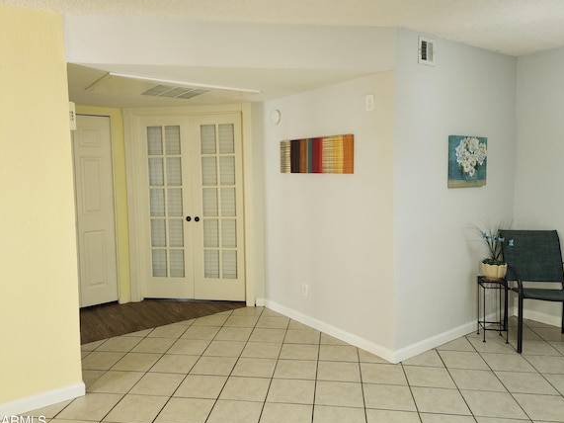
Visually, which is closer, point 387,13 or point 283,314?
point 387,13

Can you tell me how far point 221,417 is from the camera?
2513 mm

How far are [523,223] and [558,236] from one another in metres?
0.30

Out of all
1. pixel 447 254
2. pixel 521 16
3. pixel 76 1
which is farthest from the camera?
pixel 447 254

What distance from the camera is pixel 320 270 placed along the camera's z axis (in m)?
3.77

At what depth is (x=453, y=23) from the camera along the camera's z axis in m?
2.93

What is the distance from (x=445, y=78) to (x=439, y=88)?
120mm

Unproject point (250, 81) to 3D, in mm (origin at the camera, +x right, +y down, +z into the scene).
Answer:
(-241, -991, 3311)

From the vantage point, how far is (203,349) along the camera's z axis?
136 inches

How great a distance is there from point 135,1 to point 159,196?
2.51m

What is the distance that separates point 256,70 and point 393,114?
100 centimetres

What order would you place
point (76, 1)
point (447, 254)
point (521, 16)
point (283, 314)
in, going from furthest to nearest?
point (283, 314) > point (447, 254) > point (521, 16) > point (76, 1)

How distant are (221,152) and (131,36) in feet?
6.25

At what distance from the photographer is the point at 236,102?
168 inches

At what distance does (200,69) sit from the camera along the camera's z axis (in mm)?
2890

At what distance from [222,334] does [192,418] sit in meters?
1.24

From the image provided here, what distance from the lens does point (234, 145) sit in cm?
447

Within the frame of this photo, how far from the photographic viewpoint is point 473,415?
2503 mm

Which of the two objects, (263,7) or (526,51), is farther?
(526,51)

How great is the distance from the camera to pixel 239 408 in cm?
260

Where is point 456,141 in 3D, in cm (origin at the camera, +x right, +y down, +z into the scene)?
(136, -54, 338)

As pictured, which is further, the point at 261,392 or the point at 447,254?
the point at 447,254

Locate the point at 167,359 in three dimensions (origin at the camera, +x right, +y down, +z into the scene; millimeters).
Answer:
(-859, 1106, 3286)
